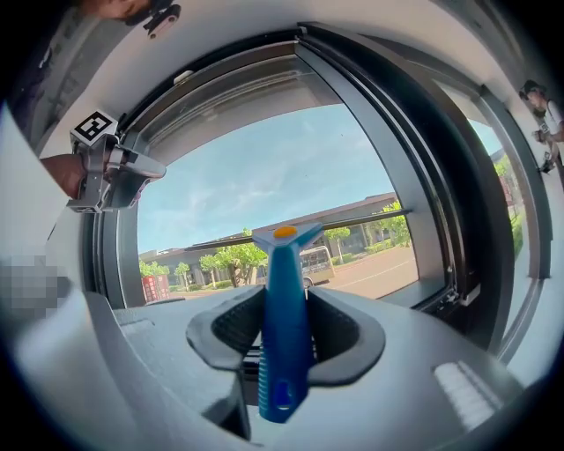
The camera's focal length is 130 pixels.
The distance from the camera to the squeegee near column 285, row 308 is 3.1in.
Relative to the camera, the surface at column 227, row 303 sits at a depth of 2.5in.
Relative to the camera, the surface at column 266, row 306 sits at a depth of 3.3in.
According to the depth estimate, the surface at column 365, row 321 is 1.9in from the camera.
